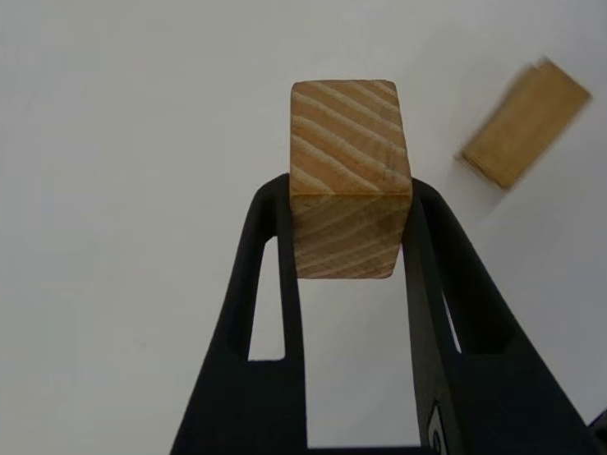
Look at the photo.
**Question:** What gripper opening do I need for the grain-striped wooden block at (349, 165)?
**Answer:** 26 millimetres.

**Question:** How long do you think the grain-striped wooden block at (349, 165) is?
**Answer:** 49 millimetres.

